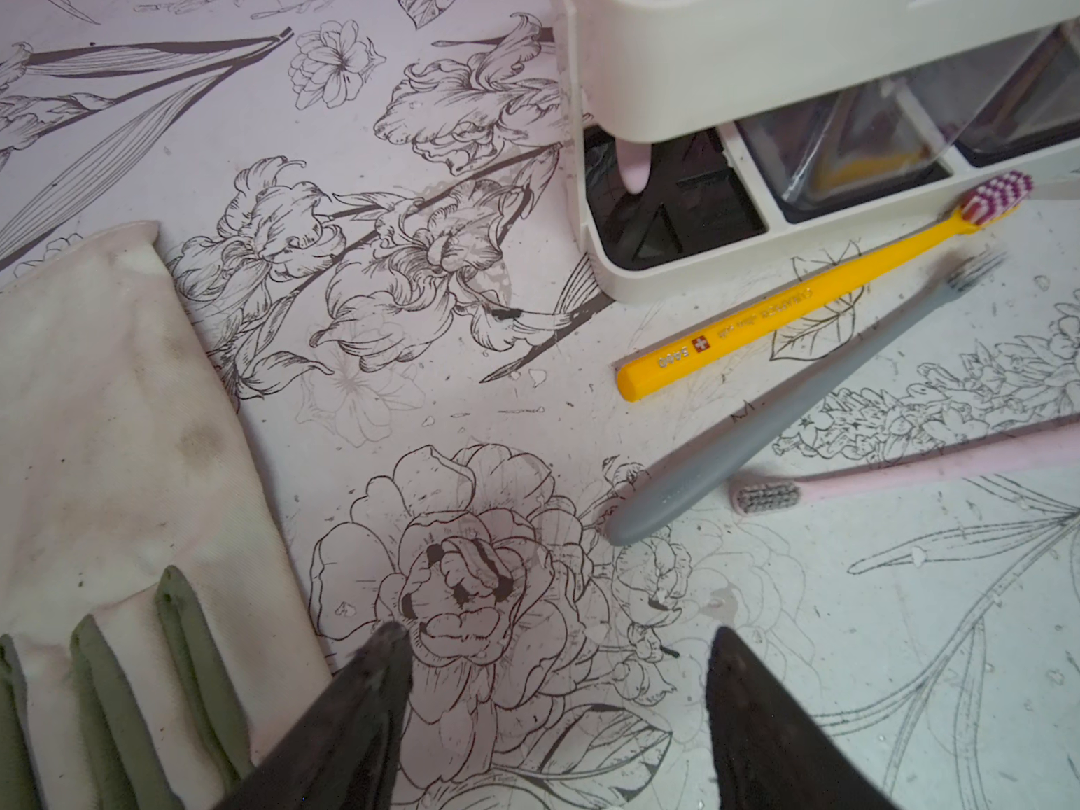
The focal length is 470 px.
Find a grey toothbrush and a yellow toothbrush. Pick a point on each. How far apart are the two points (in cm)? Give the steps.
Grey toothbrush: at (689, 479), depth: about 16.9 cm
Yellow toothbrush: at (680, 356), depth: about 18.3 cm
Offset across the image: about 4.2 cm
Depth offset = 18.3 - 16.9 = 1.4 cm
Distance = sqrt(offset across the image^2 + depth offset^2) = sqrt(4.2^2 + 1.4^2) = 4.4 cm
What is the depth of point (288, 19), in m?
0.284
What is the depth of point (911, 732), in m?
0.146
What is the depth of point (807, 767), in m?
0.060
